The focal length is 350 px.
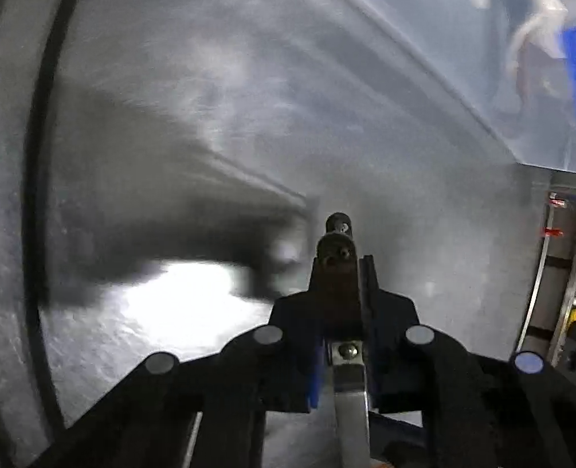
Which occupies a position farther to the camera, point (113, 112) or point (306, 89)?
point (306, 89)

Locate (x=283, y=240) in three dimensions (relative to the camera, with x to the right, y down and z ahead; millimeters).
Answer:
(-2, 3, 153)

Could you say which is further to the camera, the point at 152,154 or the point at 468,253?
the point at 468,253

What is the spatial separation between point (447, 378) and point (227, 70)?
0.12 meters

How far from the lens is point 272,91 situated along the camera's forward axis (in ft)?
0.45

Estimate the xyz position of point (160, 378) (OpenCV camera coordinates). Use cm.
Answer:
(-2.9, 3.3, 7.1)

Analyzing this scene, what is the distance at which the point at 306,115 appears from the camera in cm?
14.9

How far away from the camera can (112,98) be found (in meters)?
0.10

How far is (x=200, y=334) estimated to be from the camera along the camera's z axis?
5.29 inches

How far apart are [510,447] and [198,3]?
0.16m

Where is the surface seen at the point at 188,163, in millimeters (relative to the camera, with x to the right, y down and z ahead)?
(-36, -24, 120)

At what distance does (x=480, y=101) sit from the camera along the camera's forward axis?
0.846ft

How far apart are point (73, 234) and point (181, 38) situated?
7.6cm

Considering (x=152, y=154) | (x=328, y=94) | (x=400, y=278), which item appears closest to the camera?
(x=152, y=154)

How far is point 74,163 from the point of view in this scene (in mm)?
95

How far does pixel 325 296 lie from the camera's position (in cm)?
10.1

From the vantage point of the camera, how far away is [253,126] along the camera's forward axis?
13.4 centimetres

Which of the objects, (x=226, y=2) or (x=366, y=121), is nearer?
(x=226, y=2)

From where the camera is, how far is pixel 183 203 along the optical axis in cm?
12.2

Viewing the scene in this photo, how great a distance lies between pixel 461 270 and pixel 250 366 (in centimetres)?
26.0

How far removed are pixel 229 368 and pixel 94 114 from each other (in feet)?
0.28

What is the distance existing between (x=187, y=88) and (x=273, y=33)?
0.05m

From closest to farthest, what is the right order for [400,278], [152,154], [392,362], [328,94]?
[392,362] < [152,154] < [328,94] < [400,278]
